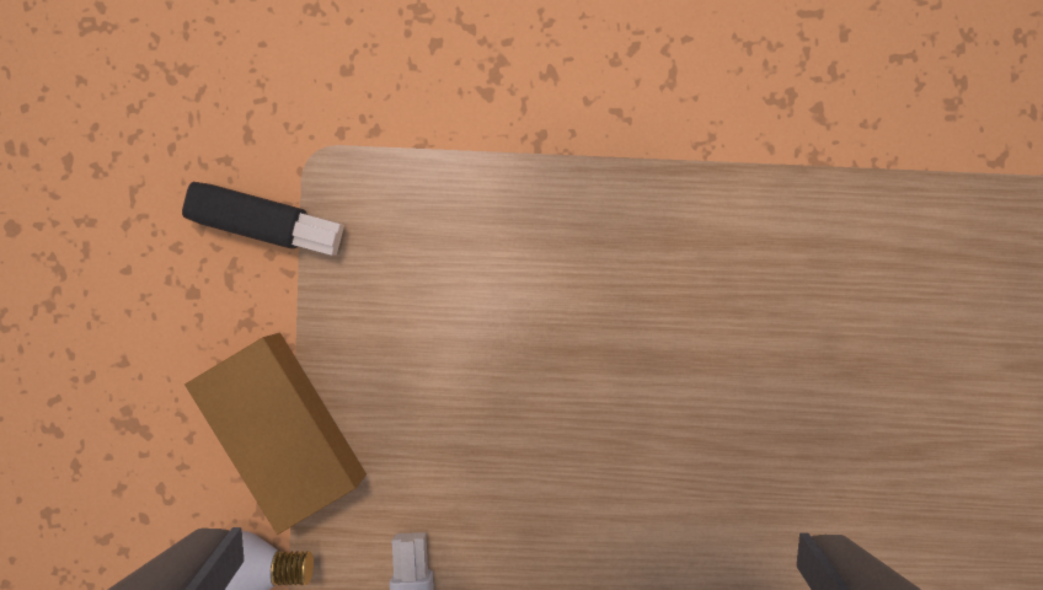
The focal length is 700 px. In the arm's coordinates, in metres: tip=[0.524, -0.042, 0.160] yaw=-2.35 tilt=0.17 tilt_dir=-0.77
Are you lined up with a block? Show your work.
Block: pixel (277, 432)
Where the gripper would land: (522, 391)
Offset right in the picture ≈ -0.087 m
Offset up in the picture ≈ -0.011 m
Picture right, in the arm's axes = (cos(yaw), sin(yaw)) = (cos(-2.35), sin(-2.35)) = (-0.703, -0.711)
Picture up, in the arm's axes = (-sin(yaw), cos(yaw)) = (0.711, -0.703)
Move = offset right × picture right + offset up × picture up = -0.087 × (-0.703, -0.711) + (-0.011) × (0.711, -0.703) = (0.053, 0.070) m
Goal = tip + move = (0.524, -0.042) + (0.053, 0.070) = (0.577, 0.028) m
Distance to move = √(0.053² + 0.070²) = 0.088 m
Lined up (within 0.02 m)? 0.088 ≥ 0.02, so no
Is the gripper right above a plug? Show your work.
Plug: pixel (260, 219)
Where the gripper would land: (522, 391)
Offset right in the picture ≈ -0.094 m
Offset up in the picture ≈ 0.064 m
Picture right, in the arm's axes = (cos(yaw), sin(yaw)) = (cos(-2.35), sin(-2.35)) = (-0.703, -0.711)
Picture up, in the arm's axes = (-sin(yaw), cos(yaw)) = (0.711, -0.703)
Move = offset right × picture right + offset up × picture up = -0.094 × (-0.703, -0.711) + 0.064 × (0.711, -0.703) = (0.112, 0.022) m
Goal = tip + move = (0.524, -0.042) + (0.112, 0.022) = (0.636, -0.020) m
Distance to move = √(0.112² + 0.022²) = 0.114 m
Lined up (within 0.02 m)? 0.114 ≥ 0.02, so no
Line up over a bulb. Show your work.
Bulb: pixel (269, 566)
Where the gripper would land: (522, 391)
Offset right in the picture ≈ -0.089 m
Offset up in the picture ≈ -0.060 m
Picture right, in the arm's axes = (cos(yaw), sin(yaw)) = (cos(-2.35), sin(-2.35)) = (-0.703, -0.711)
Picture up, in the arm's axes = (-sin(yaw), cos(yaw)) = (0.711, -0.703)
Move = offset right × picture right + offset up × picture up = -0.089 × (-0.703, -0.711) + (-0.060) × (0.711, -0.703) = (0.020, 0.105) m
Goal = tip + move = (0.524, -0.042) + (0.020, 0.105) = (0.544, 0.063) m
Distance to move = √(0.020² + 0.105²) = 0.107 m
Lined up before moving (within 0.02 m)? 0.107 ≥ 0.02, so no
